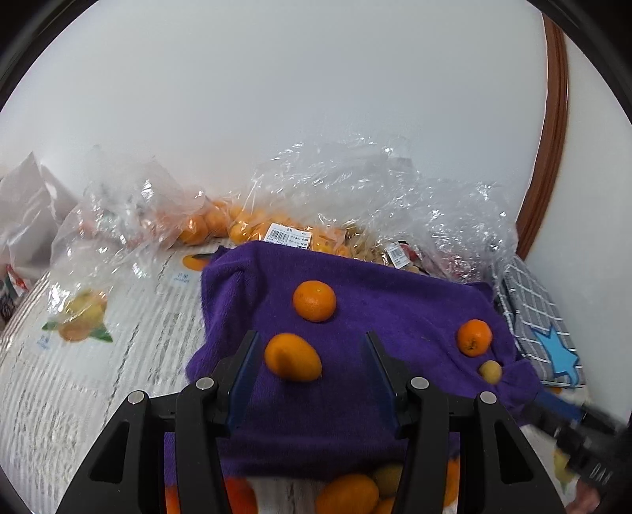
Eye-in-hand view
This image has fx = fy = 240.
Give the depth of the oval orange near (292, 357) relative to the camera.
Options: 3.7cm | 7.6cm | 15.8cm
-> 15.8cm
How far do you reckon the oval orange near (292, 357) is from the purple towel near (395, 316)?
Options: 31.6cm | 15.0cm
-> 15.0cm
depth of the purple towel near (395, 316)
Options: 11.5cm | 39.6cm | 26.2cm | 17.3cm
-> 26.2cm
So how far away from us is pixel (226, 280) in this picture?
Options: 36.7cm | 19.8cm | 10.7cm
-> 19.8cm
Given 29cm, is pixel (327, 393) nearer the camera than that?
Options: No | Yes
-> Yes
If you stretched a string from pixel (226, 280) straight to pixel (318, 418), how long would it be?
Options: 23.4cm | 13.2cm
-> 13.2cm
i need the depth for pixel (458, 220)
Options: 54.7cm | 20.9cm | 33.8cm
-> 33.8cm
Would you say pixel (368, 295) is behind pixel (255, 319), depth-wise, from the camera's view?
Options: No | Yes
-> Yes
